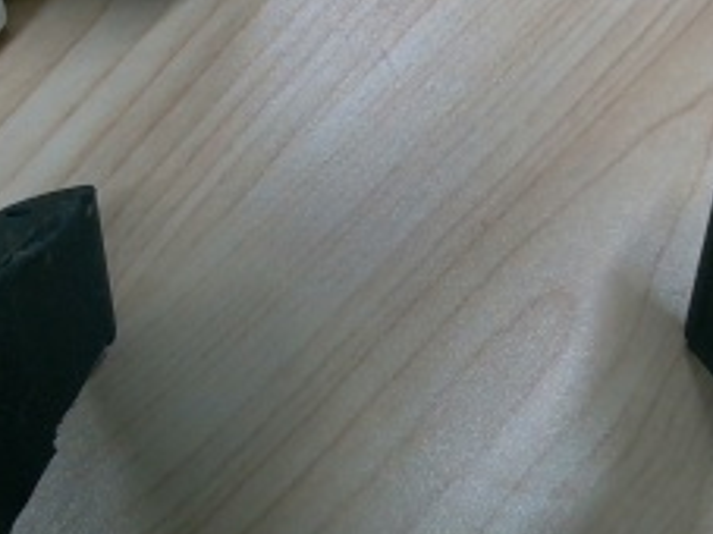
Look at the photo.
What distance is there between the point at <397, 89> and the point at <548, 460> in inches? Straight line: 2.5 in.
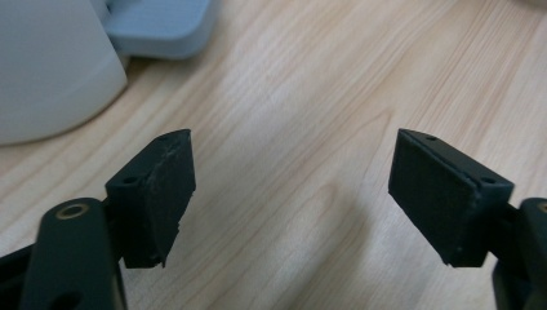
What distance is there between the point at <165, 195> and the point at <49, 57> in inches? Straight line: 2.5 in.
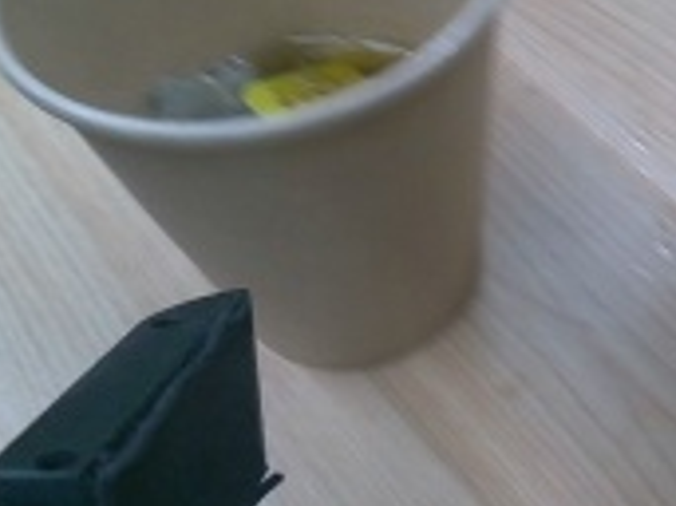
What distance is there between the point at <203, 183> and the point at <258, 69> in inches? Straight line: 2.6 in.
